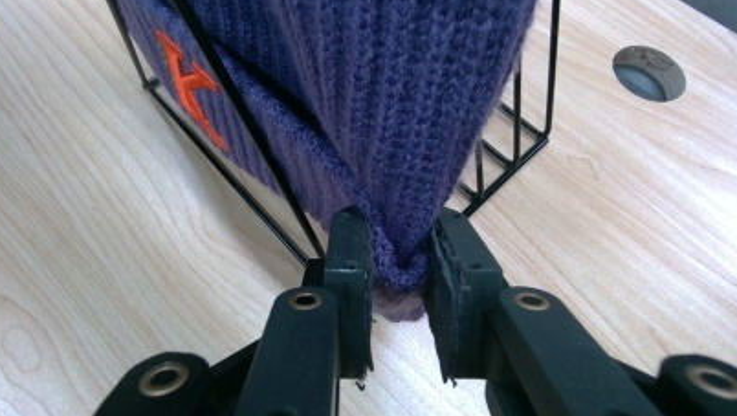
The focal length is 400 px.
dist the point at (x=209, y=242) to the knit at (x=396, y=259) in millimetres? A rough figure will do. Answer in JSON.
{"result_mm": 146}
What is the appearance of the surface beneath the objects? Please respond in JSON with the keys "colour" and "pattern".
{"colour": "light beige", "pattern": "wood grain"}
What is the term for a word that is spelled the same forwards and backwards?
A palindrome
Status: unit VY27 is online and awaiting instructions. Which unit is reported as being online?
Unit VY27
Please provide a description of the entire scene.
Two dark gripper jaws with round metal fasteners are positioned around the lower end of a purple ribbed knit item bearing orange embroidery. A black wire frame stands around the fabric on a light wood-grain surface. A round hole is visible in the surface toward the upper right.
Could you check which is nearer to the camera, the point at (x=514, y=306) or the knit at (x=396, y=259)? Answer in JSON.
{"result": "point at (x=514, y=306)"}
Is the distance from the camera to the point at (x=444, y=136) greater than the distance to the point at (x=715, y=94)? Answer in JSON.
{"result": false}
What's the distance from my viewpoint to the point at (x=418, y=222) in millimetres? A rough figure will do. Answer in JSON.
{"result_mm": 81}
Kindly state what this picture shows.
The picture shows a dark two-jawed gripper at the end of a purple knitted item, which is in a black wire frame on a pale wood-grain surface.
